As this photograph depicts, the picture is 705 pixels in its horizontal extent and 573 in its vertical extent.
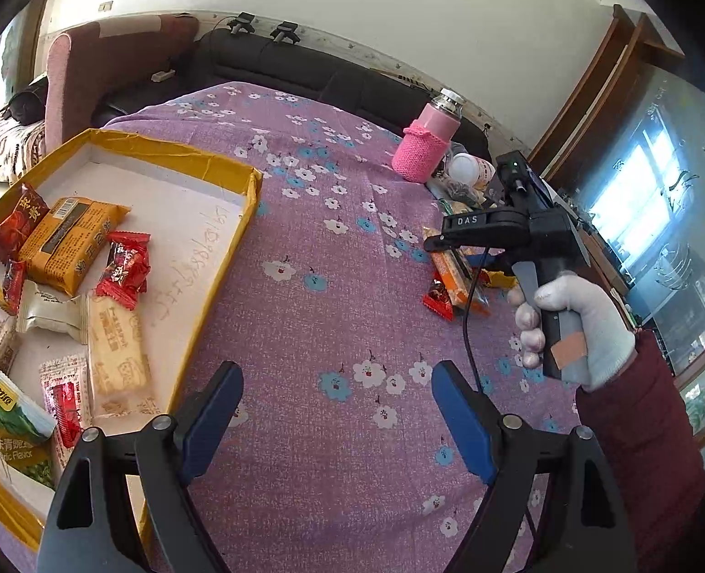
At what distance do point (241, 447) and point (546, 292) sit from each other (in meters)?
0.241

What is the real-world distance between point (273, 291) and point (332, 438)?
4.59 inches

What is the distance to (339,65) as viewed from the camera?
1.144 meters

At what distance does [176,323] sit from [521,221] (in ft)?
0.872

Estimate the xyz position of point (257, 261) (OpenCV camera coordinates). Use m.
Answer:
(-0.078, -0.020, 0.220)

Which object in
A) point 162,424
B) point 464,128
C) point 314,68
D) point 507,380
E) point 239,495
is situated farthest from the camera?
point 464,128

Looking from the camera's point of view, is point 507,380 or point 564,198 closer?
point 507,380

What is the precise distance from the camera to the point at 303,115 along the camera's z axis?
1.652 ft

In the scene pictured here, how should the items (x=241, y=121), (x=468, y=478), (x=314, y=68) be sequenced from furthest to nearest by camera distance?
(x=314, y=68)
(x=241, y=121)
(x=468, y=478)

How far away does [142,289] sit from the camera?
143mm

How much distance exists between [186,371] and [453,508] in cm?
20.6

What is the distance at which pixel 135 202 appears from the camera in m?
0.190

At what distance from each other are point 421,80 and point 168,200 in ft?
5.558

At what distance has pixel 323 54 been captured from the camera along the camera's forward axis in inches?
44.62

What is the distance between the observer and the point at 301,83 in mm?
1141

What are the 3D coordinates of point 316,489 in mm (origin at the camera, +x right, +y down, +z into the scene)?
(-19, 119, 132)

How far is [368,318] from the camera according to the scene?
0.775 ft

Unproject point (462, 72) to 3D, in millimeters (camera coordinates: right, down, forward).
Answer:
(690, -1288, 1235)

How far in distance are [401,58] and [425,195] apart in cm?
140.5

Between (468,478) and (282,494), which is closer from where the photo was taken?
(282,494)

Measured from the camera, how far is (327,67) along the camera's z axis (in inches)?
44.33

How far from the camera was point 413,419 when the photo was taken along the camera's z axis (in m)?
0.192

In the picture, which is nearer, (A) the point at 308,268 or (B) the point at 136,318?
(B) the point at 136,318
